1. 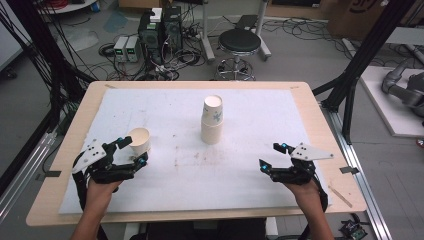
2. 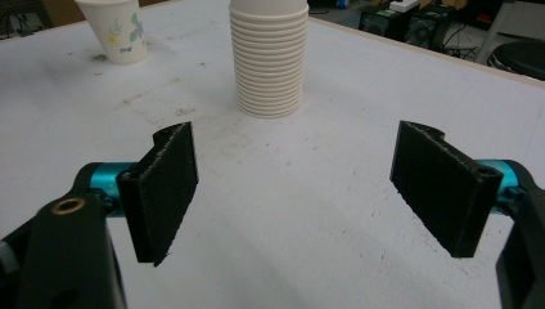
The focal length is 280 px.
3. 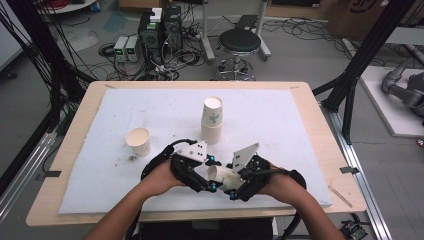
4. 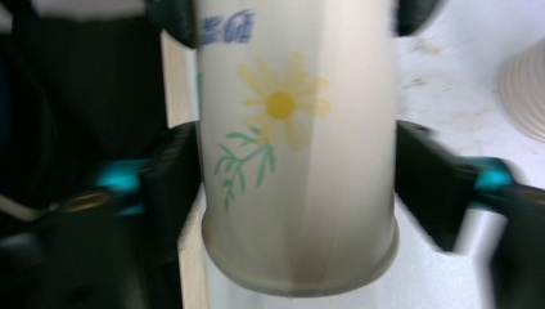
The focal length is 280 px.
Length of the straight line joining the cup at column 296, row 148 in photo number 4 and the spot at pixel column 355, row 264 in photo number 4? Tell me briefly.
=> Straight line: 41 millimetres.
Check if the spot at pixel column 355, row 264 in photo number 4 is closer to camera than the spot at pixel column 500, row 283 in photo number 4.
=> no
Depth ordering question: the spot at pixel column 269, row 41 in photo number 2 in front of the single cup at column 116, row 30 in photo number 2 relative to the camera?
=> yes
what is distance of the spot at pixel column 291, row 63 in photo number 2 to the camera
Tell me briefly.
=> It's 263 millimetres away.
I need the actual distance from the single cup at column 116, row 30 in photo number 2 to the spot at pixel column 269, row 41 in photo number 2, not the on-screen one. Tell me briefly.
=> My estimate is 237 millimetres.
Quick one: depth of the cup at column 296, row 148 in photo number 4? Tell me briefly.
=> Close to 78 millimetres.
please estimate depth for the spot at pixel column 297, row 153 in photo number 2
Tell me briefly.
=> That's 254 millimetres.
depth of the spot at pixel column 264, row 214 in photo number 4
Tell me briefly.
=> The spot at pixel column 264, row 214 in photo number 4 sits about 83 millimetres away.
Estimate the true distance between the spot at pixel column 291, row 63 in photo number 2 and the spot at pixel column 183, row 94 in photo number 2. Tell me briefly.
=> 140 millimetres
